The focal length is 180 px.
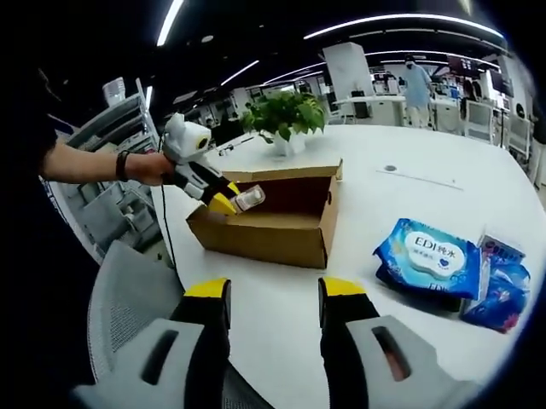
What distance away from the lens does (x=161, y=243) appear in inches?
74.33

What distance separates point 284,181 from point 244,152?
0.777m

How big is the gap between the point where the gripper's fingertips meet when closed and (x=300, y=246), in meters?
0.136

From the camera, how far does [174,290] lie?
0.305 m

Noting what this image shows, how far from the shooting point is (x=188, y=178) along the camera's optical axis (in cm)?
27.1

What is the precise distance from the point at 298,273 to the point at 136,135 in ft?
12.071

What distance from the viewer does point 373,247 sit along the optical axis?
27.0cm

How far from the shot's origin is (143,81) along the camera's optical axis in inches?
98.87

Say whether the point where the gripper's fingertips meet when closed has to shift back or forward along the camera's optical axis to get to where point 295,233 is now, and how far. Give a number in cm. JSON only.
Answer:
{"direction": "forward", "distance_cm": 12.0}

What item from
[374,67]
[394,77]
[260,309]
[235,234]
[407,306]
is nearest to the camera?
[407,306]

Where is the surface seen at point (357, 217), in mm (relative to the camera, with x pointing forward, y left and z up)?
(344, -172, -34)

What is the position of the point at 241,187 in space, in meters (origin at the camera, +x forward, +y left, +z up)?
(0.470, 0.087, 0.035)

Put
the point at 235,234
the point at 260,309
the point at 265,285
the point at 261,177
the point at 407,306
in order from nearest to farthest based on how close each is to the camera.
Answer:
1. the point at 407,306
2. the point at 260,309
3. the point at 265,285
4. the point at 235,234
5. the point at 261,177

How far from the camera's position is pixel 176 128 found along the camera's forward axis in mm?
241

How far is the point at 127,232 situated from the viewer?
57.40 inches

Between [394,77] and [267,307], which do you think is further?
[394,77]

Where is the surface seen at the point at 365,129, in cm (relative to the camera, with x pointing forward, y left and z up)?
(85.7, -51.2, 40.4)

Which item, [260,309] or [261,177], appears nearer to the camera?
[260,309]

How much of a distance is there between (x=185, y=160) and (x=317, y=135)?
0.847 m

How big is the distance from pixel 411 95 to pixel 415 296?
2.706m

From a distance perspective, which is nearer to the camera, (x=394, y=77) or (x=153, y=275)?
(x=153, y=275)

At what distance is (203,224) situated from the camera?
0.337 meters

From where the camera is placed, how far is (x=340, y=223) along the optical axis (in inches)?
13.63

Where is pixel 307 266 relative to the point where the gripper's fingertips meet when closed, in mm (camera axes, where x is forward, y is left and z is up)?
(154, -44, -53)

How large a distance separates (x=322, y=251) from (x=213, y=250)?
0.256 meters

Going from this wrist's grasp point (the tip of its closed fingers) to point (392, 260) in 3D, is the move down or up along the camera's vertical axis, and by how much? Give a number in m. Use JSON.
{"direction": "down", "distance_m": 0.024}

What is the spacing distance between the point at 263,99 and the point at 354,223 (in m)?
0.611
